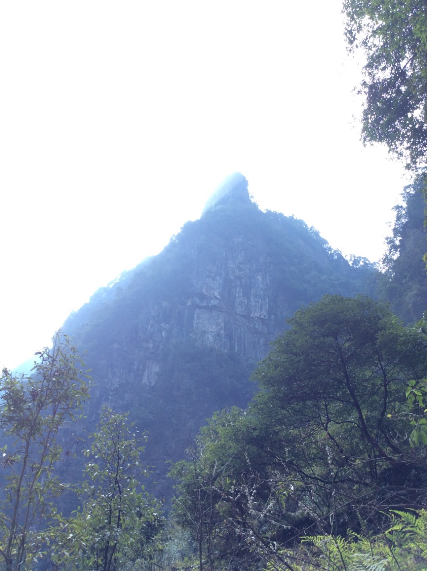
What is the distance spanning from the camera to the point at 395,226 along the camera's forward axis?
31375 millimetres

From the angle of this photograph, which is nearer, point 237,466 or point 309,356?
point 237,466

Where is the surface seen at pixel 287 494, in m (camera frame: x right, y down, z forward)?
(0.66, 1.88, 3.70)

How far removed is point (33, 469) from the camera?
3.41 m

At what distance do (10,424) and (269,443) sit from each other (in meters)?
6.60

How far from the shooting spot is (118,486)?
4.26m

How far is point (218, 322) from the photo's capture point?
49.8 meters

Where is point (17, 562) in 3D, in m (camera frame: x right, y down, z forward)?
(-1.39, 1.95, 2.90)

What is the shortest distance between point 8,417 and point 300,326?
834 centimetres

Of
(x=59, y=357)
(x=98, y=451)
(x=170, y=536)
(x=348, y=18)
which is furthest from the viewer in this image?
(x=348, y=18)

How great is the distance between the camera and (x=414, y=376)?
8438mm

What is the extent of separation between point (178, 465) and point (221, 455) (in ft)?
8.64

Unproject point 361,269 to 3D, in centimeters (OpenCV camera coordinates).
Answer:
(2061, -227, 5738)

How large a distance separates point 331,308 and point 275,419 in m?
3.12

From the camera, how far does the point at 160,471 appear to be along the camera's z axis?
34062 mm

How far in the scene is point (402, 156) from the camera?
8055 mm

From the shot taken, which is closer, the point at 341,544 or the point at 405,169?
the point at 341,544

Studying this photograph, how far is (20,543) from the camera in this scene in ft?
9.84

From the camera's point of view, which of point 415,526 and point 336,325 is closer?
point 415,526

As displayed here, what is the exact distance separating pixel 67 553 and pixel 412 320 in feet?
82.3

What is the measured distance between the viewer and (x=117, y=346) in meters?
47.5

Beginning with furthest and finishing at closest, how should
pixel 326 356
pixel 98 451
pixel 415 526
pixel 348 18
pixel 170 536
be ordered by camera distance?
1. pixel 326 356
2. pixel 348 18
3. pixel 170 536
4. pixel 98 451
5. pixel 415 526

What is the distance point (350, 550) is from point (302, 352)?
7125 millimetres
